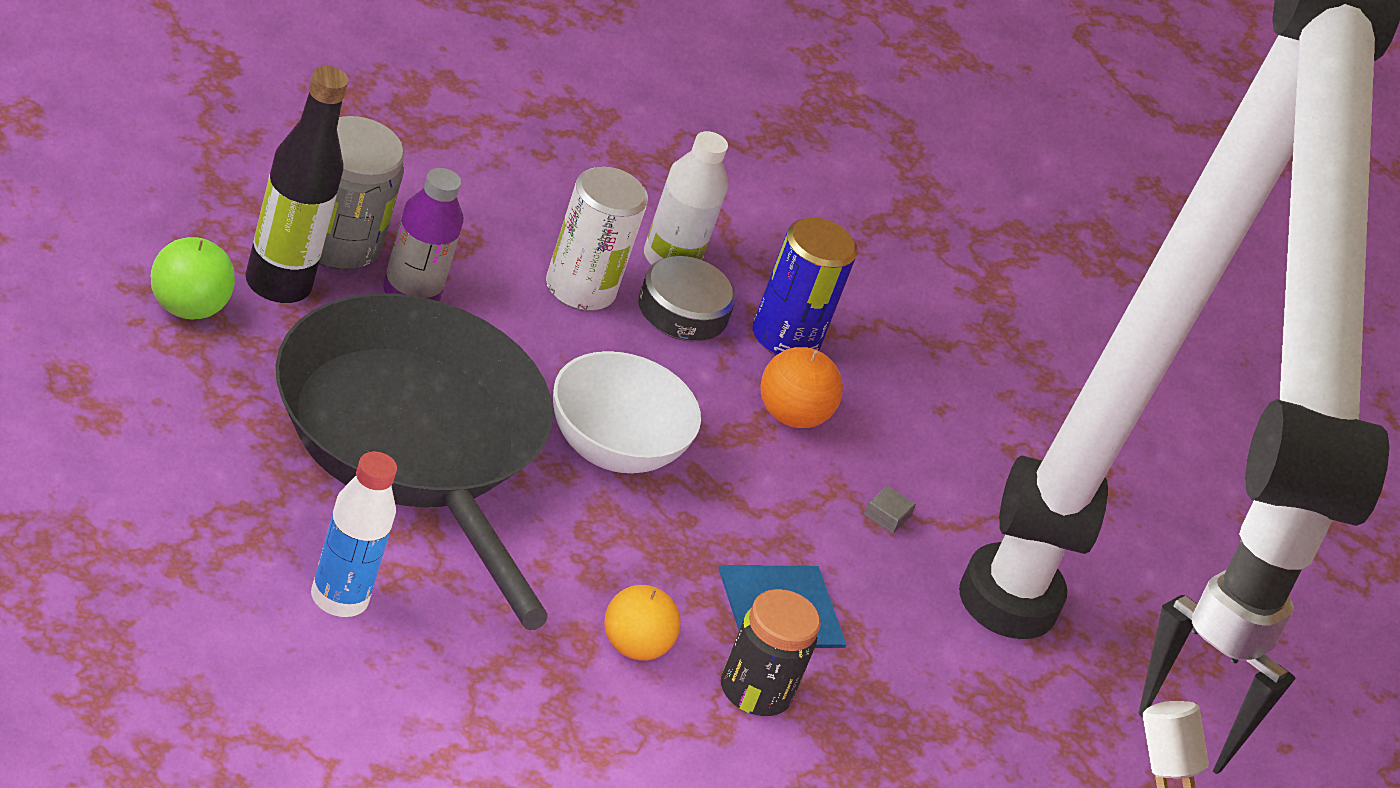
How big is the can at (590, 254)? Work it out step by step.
Real size ≈ 13.3 cm
Endpoints: (573, 307), (619, 169)
Size in the image = √((619 - 573)² + (307 - 169)²) = 145 px
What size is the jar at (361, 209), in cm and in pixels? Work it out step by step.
Real size ≈ 13.2 cm
Endpoints: (354, 267), (374, 121)
Size in the image = √((374 - 354)² + (267 - 121)²) = 147 px
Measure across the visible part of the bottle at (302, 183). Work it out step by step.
Real size ≈ 5.9 cm
Endpoints: (269, 175), (337, 192)
Size in the image = √((337 - 269)² + (192 - 175)²) = 70 px
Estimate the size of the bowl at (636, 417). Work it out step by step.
Real size ≈ 12.8 cm
Endpoints: (554, 390), (695, 436)
Size in the image = √((695 - 554)² + (436 - 390)²) = 148 px
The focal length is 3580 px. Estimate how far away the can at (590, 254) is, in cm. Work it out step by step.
Distance from the camera = focal length × real size / size in the image = 3580 × 13.3 / 145 = 328.4 cm
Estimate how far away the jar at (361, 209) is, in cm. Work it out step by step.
Distance from the camera = focal length × real size / size in the image = 3580 × 13.2 / 147 = 321.5 cm
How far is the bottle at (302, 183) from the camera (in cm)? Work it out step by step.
Distance from the camera = focal length × real size / size in the image = 3580 × 5.9 / 70 = 301.7 cm
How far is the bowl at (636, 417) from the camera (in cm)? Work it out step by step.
Distance from the camera = focal length × real size / size in the image = 3580 × 12.8 / 148 = 309.6 cm
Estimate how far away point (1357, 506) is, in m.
2.34
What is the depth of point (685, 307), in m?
3.23
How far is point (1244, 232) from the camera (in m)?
2.72
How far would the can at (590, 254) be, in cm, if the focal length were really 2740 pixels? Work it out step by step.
Distance from the camera = focal length × real size / size in the image = 2740 × 13.3 / 145 = 251.3 cm
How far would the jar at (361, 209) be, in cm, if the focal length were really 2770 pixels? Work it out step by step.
Distance from the camera = focal length × real size / size in the image = 2770 × 13.2 / 147 = 248.7 cm
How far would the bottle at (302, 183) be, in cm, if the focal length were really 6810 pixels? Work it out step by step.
Distance from the camera = focal length × real size / size in the image = 6810 × 5.9 / 70 = 574.0 cm
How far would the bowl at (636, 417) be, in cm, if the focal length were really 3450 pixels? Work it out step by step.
Distance from the camera = focal length × real size / size in the image = 3450 × 12.8 / 148 = 298.4 cm
